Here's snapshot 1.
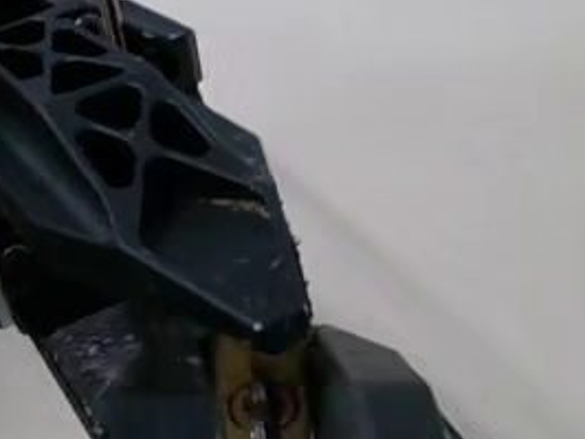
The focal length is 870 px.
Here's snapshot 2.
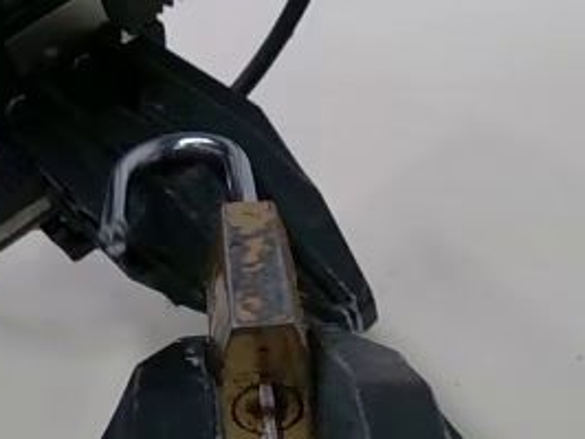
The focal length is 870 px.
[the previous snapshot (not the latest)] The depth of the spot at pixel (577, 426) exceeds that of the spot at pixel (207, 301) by 5.5 inches.
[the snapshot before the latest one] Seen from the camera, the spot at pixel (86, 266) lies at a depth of 3.5 inches.
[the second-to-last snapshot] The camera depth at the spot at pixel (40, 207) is 3.7 inches.
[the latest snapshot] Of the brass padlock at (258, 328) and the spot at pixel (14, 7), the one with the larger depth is the spot at pixel (14, 7).
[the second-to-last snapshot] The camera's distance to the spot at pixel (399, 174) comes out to 12.2 inches.
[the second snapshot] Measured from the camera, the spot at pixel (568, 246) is 10.3 inches away.
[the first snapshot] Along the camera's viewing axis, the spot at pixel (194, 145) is 3.8 inches out.
